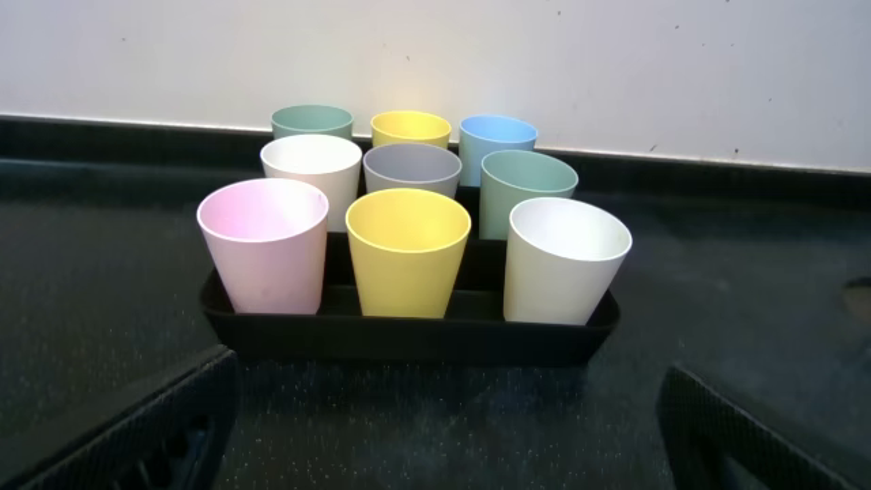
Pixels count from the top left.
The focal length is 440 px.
Not the pixel distance, the real one: how far is the white cup located at column 562, row 259 from the black tray located at column 408, row 338? Roughly is fine.

About 4 inches

How about the white cup located at column 562, row 259, does it exceed 1.2 inches across? Yes or no?

Yes

Estimate the distance between the camera and the pink cup located at column 264, row 242. Roughly is fine.

About 9 inches

